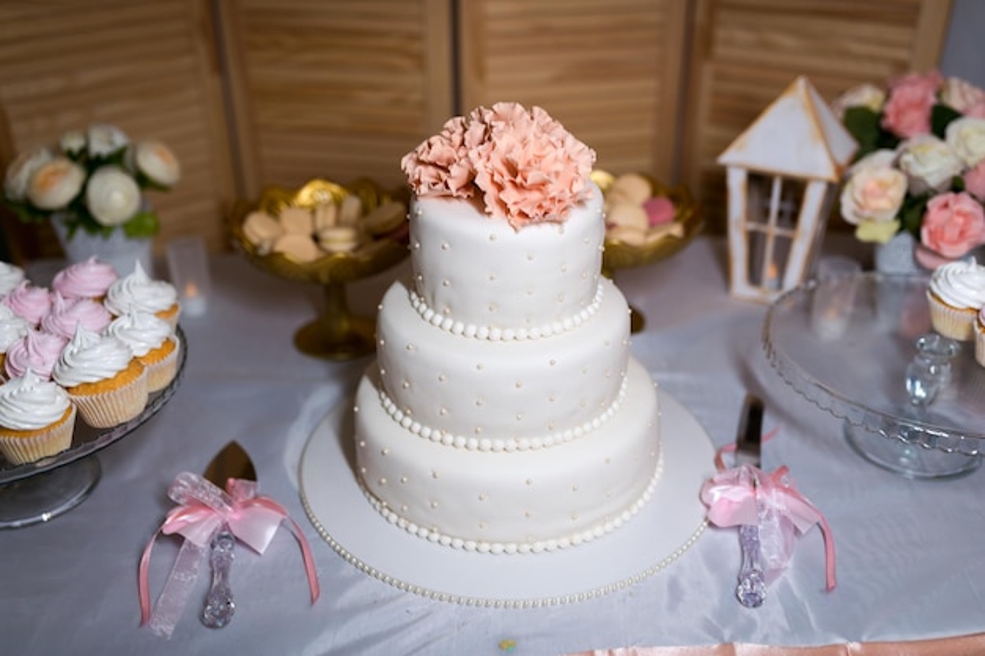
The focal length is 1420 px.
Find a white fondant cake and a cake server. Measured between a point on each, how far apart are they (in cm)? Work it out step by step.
White fondant cake: at (505, 354), depth: about 127.3 cm
Cake server: at (751, 532), depth: about 133.4 cm
Difference in the image plane: about 28.7 cm
Depth difference = 133.4 - 127.3 = 6.1 cm
Distance = sqrt(difference in the image plane^2 + depth difference^2) = sqrt(28.7^2 + 6.1^2) = 29.3 cm
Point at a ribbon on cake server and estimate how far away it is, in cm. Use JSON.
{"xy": [200, 534], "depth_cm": 130.8}
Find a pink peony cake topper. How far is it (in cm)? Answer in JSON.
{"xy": [504, 164], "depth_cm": 123.6}
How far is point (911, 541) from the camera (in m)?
1.348
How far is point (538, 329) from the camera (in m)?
1.290
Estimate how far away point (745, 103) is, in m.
2.163
